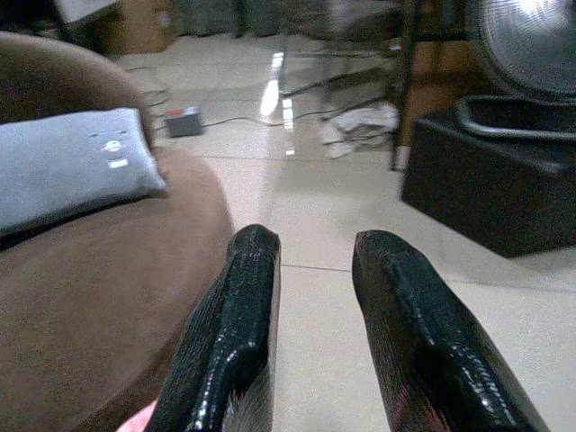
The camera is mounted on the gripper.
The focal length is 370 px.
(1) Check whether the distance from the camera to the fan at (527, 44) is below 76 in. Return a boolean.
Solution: True
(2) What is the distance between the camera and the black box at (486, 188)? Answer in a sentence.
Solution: Measured from the camera, the black box at (486, 188) is 922 mm away.
